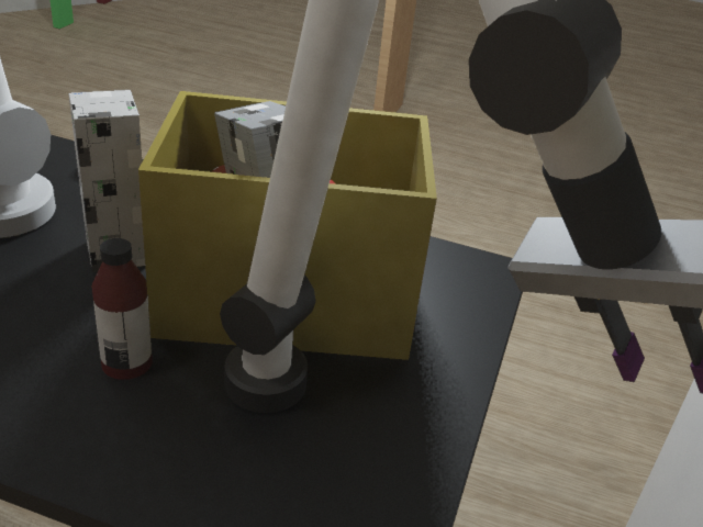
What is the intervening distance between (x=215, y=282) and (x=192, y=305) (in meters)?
0.04

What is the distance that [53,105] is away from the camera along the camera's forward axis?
2730mm

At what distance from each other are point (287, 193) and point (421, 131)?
0.29 m

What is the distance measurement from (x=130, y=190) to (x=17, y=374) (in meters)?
0.25

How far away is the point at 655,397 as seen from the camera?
1.79 metres

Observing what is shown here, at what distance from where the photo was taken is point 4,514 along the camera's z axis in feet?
4.58

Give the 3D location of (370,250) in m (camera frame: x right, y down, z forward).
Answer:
(0.020, -0.013, 0.833)

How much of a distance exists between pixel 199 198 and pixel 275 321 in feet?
0.50

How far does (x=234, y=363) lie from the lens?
0.84 meters

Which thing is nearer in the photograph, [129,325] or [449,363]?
[129,325]

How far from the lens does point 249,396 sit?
2.675ft

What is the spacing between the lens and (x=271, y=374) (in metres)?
0.82

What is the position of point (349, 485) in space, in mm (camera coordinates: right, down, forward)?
(-2, 216, 763)

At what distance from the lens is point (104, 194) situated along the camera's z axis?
94.7cm

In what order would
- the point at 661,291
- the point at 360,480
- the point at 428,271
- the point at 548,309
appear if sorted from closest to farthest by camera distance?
the point at 661,291 → the point at 360,480 → the point at 428,271 → the point at 548,309

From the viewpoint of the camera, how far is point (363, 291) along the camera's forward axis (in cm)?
86.5

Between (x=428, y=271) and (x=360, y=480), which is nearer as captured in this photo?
(x=360, y=480)
